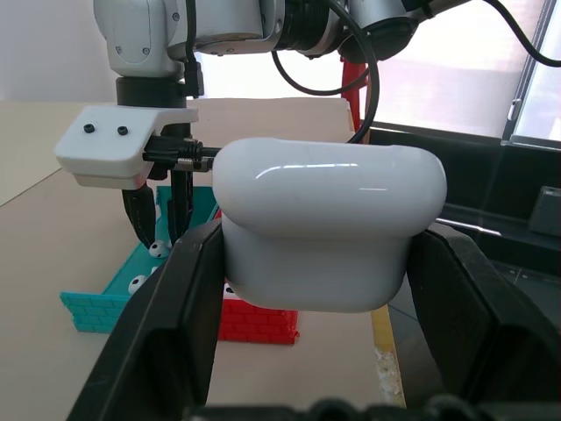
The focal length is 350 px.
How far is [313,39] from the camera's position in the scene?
281 mm

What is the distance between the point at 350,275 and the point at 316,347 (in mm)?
134

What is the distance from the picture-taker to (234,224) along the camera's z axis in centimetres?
8.6

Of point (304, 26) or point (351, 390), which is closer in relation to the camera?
point (351, 390)

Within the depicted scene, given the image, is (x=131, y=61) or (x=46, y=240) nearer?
(x=131, y=61)

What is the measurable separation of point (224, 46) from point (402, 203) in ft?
0.724

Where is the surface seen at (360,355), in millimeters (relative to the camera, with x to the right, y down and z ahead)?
(47, 84, 199)

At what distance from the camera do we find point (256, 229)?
0.261 feet

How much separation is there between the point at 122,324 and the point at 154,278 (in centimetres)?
1.0

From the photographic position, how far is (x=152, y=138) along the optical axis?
0.660 feet

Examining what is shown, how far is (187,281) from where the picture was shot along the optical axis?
67mm

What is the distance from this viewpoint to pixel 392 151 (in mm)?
78

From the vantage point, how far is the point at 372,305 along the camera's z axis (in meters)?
0.093

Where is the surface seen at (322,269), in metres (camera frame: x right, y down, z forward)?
(0.011, 0.015, 0.089)

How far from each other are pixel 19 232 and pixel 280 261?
0.367 m

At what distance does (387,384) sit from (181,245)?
157mm

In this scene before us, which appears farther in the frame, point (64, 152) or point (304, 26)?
point (304, 26)

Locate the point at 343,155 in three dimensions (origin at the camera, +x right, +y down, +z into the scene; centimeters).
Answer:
(1.4, -1.2, 7.7)

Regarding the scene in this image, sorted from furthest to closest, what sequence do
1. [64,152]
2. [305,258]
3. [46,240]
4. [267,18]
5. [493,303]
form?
1. [46,240]
2. [267,18]
3. [64,152]
4. [305,258]
5. [493,303]

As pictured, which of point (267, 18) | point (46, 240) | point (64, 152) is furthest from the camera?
point (46, 240)

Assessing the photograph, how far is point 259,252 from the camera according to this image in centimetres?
8.7

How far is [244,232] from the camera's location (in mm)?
86

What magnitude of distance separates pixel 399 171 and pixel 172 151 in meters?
0.160
